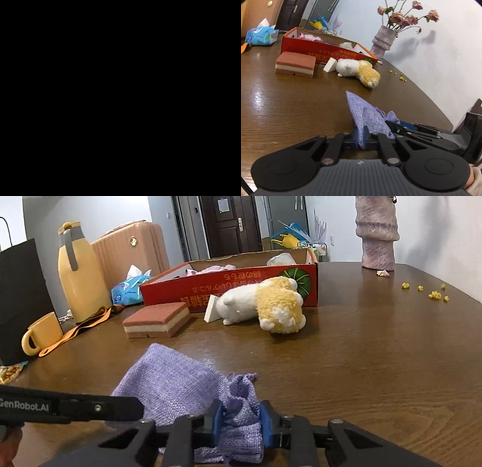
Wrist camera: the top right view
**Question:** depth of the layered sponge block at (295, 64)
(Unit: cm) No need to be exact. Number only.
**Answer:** 21

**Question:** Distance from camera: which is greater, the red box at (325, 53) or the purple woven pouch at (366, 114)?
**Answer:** red box

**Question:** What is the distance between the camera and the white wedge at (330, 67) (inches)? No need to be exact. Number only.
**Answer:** 12

